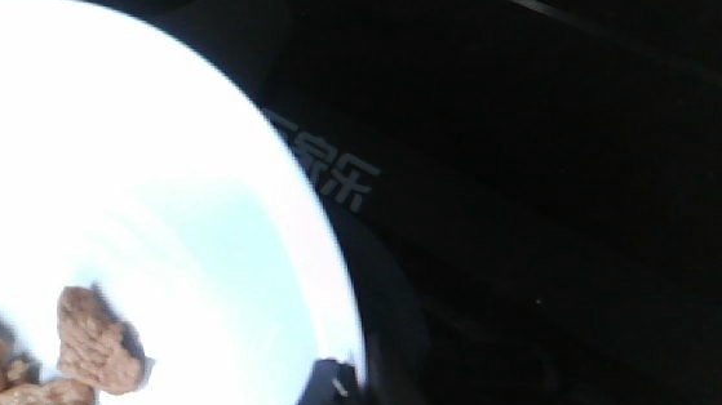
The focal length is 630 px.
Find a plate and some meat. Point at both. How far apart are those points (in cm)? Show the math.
Plate: at (109, 163), depth ≈ 14.2 cm
Meat: at (94, 359), depth ≈ 14.6 cm
Offset in the image plane ≈ 4.5 cm
Depth offset = 14.6 - 14.2 = 0.4 cm
Distance = √(offset in the image plane² + depth offset²) = √(4.5² + 0.4²) = 4.5 cm
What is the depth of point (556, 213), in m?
0.173
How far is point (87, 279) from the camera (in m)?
0.152
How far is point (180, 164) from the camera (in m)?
0.134
